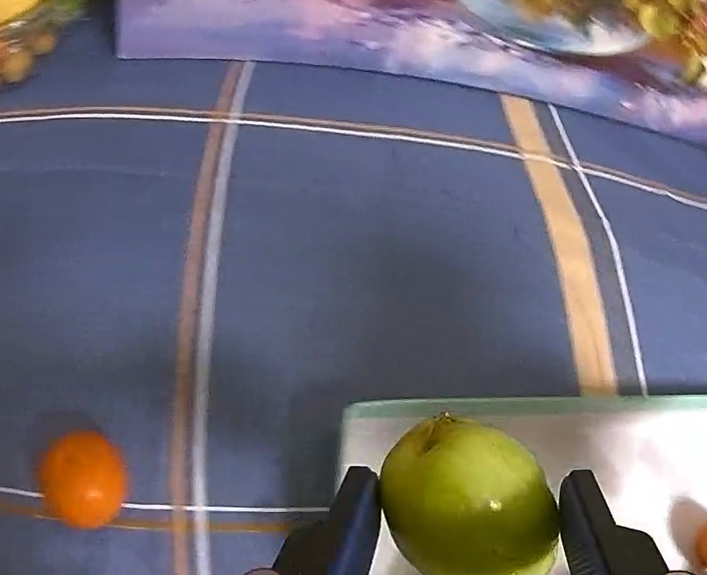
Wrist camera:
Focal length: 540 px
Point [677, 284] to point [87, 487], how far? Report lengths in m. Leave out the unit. 0.354
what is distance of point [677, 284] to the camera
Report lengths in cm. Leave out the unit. 31.1
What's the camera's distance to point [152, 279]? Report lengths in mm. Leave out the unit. 253
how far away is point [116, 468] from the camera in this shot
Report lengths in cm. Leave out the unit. 18.8
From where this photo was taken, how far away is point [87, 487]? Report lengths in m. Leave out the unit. 0.176
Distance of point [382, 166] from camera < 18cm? no
